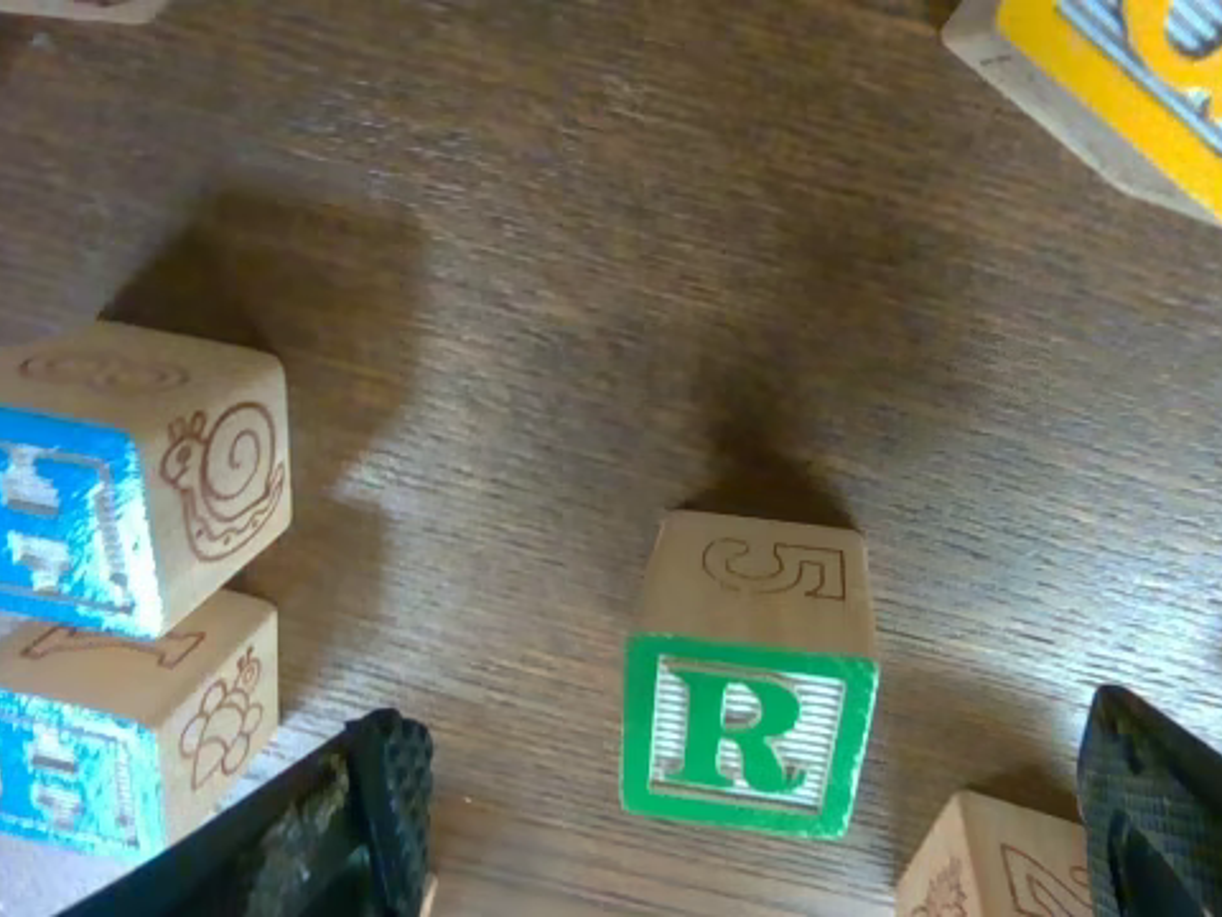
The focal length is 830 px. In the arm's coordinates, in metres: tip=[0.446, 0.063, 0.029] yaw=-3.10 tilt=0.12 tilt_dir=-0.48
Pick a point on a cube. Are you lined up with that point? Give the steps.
Cube: at (752, 673)
Where the gripper would land: (723, 718)
Offset right in the image ≈ 0.003 m
Offset up in the image ≈ 0.008 m
Image right, in the arm's axes = (cos(yaw), sin(yaw)) = (cos(-3.10), sin(-3.10)) = (-0.999, -0.042)
Image up, in the arm's axes = (-sin(yaw), cos(yaw)) = (0.042, -0.999)
Move = offset right · image right + offset up · image up = 0.003 · (-0.999, -0.042) + 0.008 · (0.042, -0.999) = (-0.003, -0.008) m
Target = tip + move = (0.446, 0.063) + (-0.003, -0.008) = (0.443, 0.055) m
Length of the move = √((-0.003)² + (-0.008)²) = 0.009 m
Lined up (within 0.02 m)? 0.009 < 0.02, so yes
